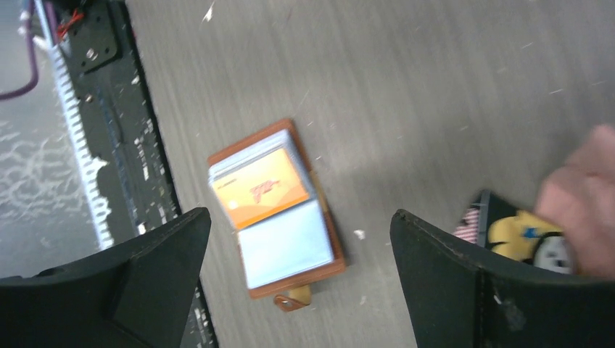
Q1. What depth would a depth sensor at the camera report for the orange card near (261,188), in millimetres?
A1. The depth is 304 mm.

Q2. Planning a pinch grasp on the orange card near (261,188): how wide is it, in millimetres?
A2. Around 54 mm, I'd say.

